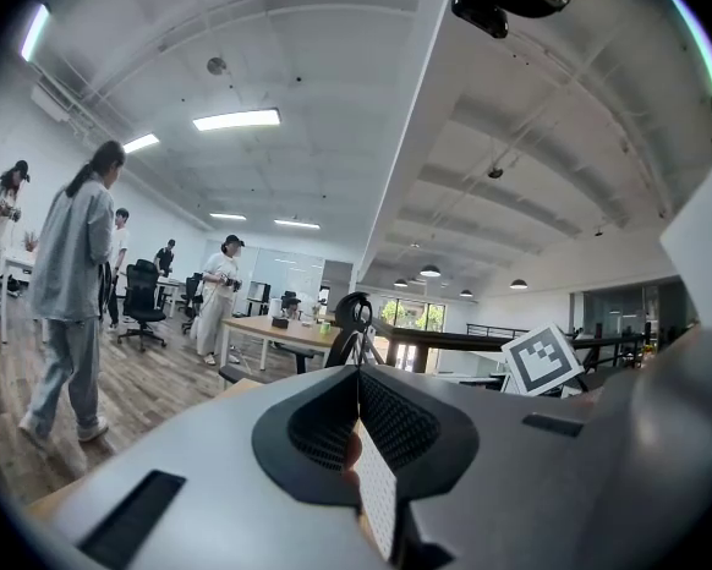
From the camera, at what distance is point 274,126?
7.714 ft

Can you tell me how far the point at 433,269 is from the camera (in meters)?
4.307

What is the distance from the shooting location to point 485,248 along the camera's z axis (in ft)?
17.770

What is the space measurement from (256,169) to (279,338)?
13.423ft

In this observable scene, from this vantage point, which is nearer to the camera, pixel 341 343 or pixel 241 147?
pixel 341 343

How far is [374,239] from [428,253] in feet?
13.459

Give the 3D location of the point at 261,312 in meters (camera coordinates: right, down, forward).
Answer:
(-2.675, 0.794, 4.893)

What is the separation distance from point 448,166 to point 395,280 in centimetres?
399.5

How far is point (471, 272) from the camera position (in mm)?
6007

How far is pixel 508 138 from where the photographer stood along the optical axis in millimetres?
1672

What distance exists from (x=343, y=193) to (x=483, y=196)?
3.171m

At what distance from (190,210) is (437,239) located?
24.996 feet

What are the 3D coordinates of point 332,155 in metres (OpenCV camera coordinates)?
(-0.452, -2.418, 3.012)

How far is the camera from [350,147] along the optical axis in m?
2.746

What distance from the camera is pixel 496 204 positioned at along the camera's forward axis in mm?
3387

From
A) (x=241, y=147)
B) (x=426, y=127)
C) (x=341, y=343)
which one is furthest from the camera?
(x=241, y=147)

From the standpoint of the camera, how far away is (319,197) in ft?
14.730

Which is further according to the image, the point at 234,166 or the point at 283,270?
the point at 283,270

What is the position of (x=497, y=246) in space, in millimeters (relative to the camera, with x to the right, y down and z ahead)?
(4593, -1219, 5076)

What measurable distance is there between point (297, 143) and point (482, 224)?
4.889 m

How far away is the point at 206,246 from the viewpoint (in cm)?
518.2

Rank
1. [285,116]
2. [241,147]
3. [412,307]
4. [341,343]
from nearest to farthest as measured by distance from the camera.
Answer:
[341,343]
[285,116]
[241,147]
[412,307]
